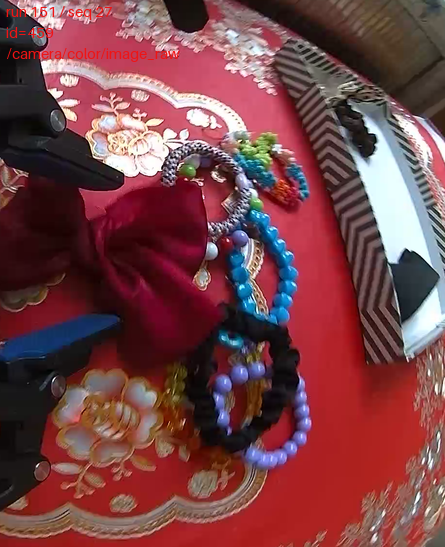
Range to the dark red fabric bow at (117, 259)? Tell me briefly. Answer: About 115 mm.
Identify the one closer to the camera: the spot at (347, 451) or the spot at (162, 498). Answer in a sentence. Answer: The spot at (162, 498) is the nearer one.
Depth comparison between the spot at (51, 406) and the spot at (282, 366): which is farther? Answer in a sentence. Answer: The spot at (282, 366) sits farther back.
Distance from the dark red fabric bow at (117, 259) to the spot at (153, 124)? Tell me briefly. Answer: Estimated: 104 mm.
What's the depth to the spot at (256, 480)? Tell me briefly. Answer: 142 mm or so.
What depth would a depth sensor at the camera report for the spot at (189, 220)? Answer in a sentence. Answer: I'd say 126 mm.
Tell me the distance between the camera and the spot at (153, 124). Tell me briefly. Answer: 169 mm, roughly.
